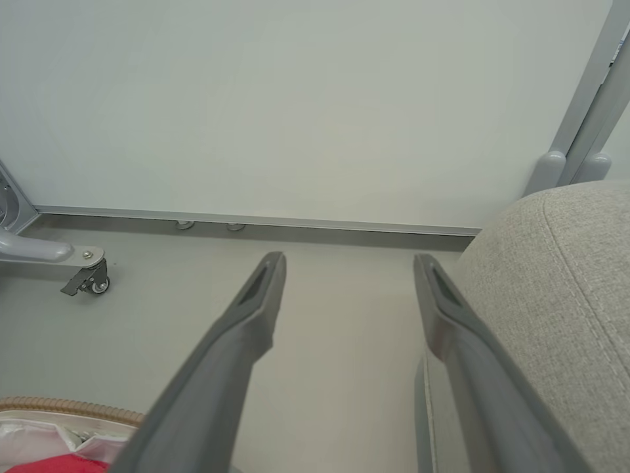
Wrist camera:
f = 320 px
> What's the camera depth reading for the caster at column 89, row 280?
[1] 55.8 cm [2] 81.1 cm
1
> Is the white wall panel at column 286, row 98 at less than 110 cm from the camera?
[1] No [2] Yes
2
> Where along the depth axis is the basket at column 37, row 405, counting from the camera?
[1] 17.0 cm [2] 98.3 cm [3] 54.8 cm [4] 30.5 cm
4
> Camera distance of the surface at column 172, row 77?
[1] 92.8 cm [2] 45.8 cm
2
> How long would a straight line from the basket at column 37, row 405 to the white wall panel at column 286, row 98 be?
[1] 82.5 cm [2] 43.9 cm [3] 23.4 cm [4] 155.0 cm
2
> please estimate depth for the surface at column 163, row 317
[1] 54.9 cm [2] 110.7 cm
1
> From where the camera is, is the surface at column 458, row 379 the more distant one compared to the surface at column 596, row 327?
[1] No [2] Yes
1
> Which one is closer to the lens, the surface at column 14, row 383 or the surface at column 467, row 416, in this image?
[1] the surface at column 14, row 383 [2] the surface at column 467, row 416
2
